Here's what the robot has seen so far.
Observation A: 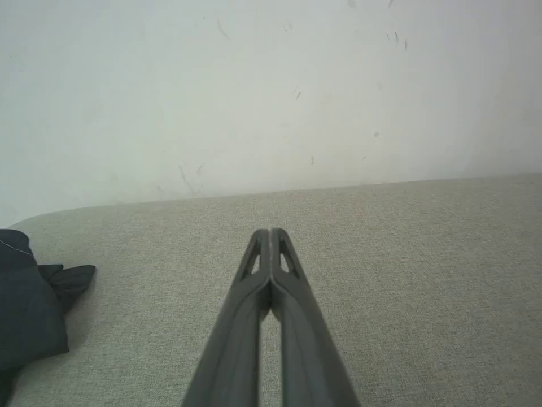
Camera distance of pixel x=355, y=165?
Around 57.0cm.
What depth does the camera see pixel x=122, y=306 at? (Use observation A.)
That's 26.6cm.
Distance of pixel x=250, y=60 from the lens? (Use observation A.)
Estimated at 45.1cm.
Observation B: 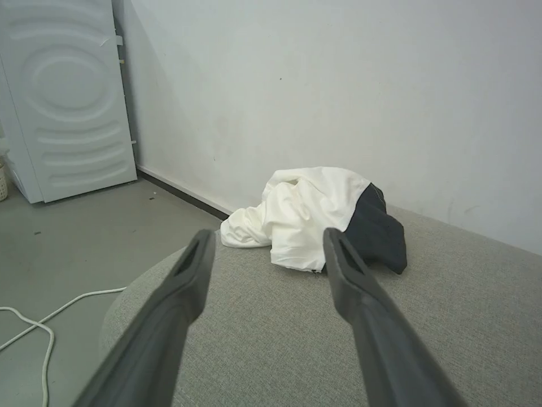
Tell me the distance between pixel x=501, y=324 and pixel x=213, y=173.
Best guess: 102.5cm.
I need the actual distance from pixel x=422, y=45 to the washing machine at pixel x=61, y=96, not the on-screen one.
Looks like 129.6cm.
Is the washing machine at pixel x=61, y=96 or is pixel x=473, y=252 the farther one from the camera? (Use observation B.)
The washing machine at pixel x=61, y=96 is farther.
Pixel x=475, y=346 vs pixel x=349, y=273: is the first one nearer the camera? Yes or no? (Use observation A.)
Yes
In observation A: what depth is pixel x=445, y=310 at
The camera is 23.5cm from pixel x=445, y=310.
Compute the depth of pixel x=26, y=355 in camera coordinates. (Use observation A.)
20.3cm, roughly.
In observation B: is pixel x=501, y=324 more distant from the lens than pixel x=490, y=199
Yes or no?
No
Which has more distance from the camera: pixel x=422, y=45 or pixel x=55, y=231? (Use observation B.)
I think pixel x=55, y=231.
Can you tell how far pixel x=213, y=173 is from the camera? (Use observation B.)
I'd say 114.6cm.
